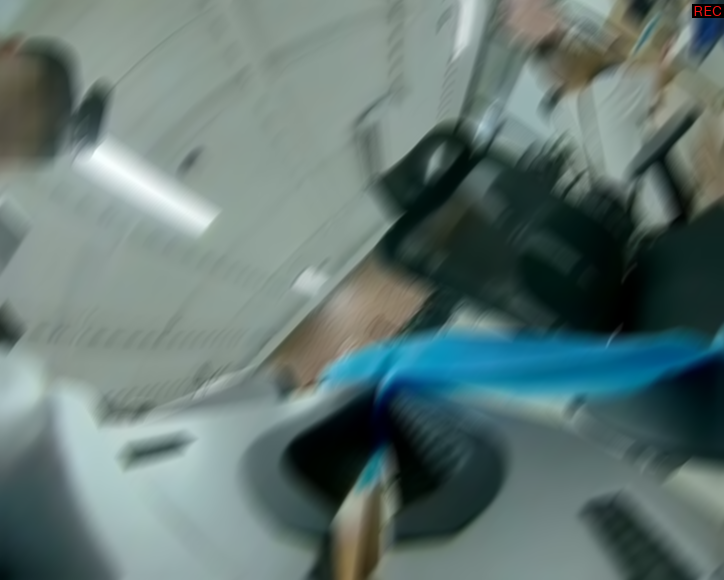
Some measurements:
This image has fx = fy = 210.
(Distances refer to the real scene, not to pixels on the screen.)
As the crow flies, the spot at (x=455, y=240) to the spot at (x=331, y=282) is 4.8 m.
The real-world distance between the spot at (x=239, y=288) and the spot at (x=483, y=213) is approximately 3.5 m.
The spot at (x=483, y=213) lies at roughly 0.4 m from the camera.
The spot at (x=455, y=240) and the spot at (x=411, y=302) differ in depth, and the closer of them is the spot at (x=455, y=240).
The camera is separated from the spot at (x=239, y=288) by 3.1 m.
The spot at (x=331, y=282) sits 5.1 m from the camera.
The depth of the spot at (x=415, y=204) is 0.4 m.
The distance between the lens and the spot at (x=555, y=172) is 2.0 m.
